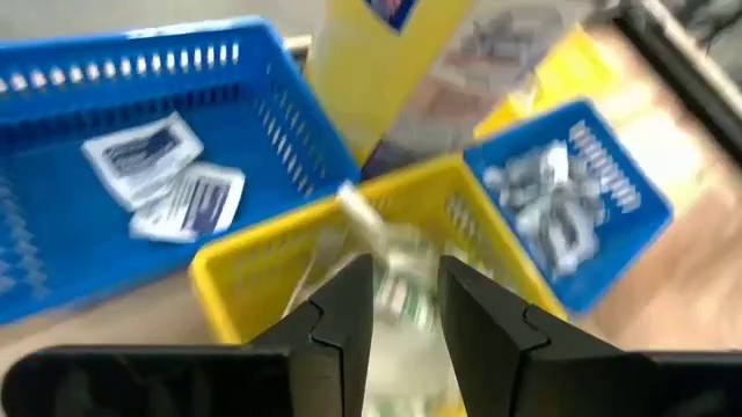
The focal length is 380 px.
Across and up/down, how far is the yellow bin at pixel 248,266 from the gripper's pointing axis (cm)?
6.8 centimeters to the left and 2.8 centimeters down.
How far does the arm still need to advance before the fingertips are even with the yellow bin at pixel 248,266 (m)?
0.057 meters.
